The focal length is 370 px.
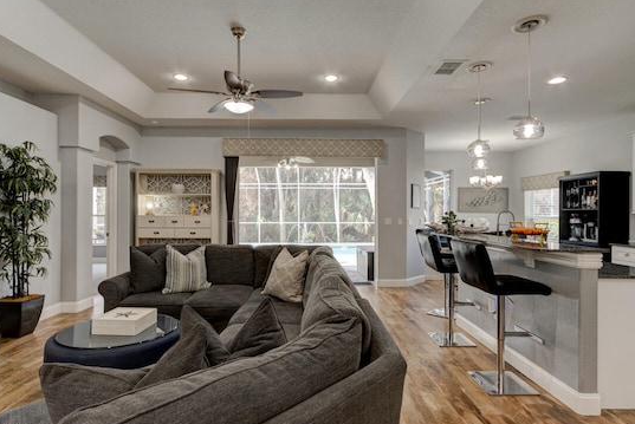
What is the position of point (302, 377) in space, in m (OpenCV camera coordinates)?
(-0.04, 0.43, 0.99)

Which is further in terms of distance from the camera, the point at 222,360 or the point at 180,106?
the point at 180,106

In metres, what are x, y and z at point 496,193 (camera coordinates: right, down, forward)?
(3.92, -0.42, 8.24)

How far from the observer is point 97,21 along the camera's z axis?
133 inches

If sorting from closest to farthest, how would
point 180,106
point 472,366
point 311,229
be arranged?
1. point 472,366
2. point 180,106
3. point 311,229

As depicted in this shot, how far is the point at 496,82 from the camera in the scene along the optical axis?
3866mm

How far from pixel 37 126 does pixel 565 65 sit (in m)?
5.53

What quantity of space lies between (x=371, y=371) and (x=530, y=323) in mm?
2341

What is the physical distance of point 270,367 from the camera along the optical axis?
0.96 m

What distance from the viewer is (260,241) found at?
8.08 metres

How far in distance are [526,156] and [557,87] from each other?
158 inches

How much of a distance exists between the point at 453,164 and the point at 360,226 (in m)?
2.43

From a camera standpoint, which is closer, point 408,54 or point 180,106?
point 408,54

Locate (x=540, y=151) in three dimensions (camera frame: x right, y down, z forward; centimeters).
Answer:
(434, -118, 728)

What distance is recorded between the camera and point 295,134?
20.1ft

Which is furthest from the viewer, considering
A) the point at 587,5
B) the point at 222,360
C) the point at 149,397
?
the point at 587,5

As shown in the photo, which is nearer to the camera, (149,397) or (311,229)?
(149,397)

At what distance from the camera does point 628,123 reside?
209 inches

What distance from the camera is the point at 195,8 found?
123 inches

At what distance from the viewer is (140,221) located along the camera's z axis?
582 centimetres

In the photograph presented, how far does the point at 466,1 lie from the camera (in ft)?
8.16

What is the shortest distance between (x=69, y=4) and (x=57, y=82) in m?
1.20

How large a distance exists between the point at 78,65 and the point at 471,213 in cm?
744
